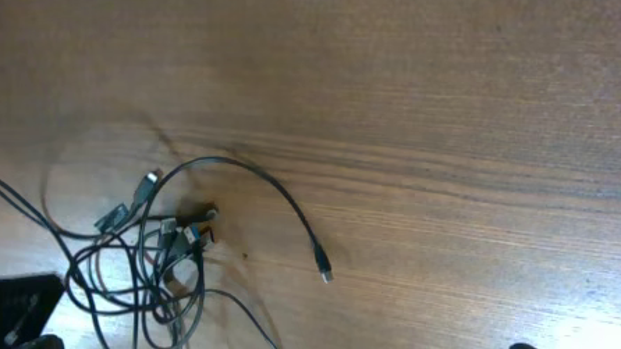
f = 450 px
the spot at (407, 17) depth (cm) = 30.8
the spot at (54, 189) depth (cm) = 42.0
the spot at (220, 223) depth (cm) = 37.4
the spot at (265, 337) depth (cm) = 38.2
the spot at (277, 203) depth (cm) = 35.7
